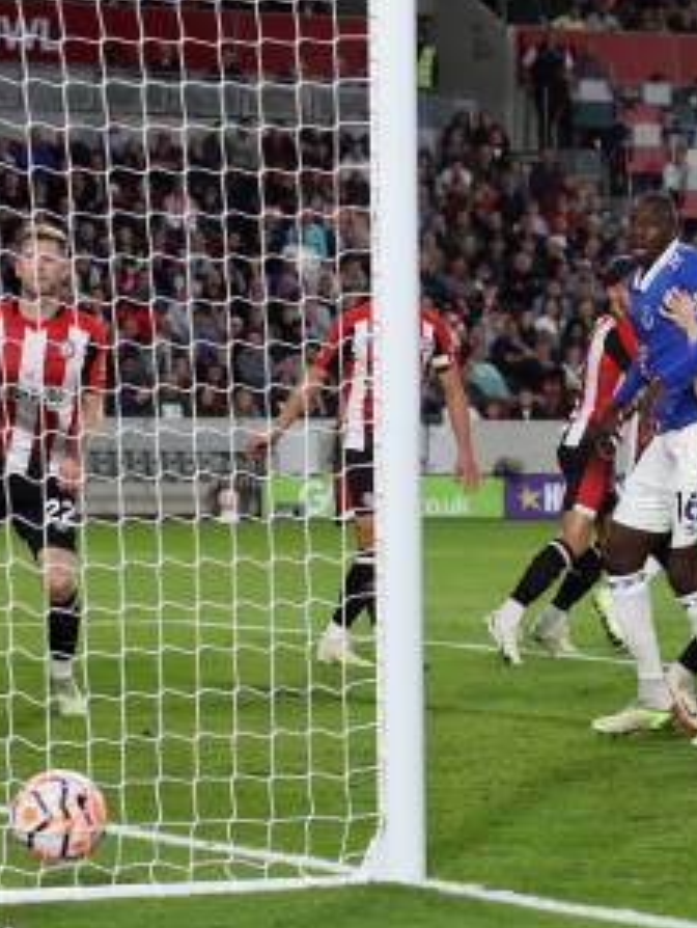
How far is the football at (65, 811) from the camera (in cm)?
797.7
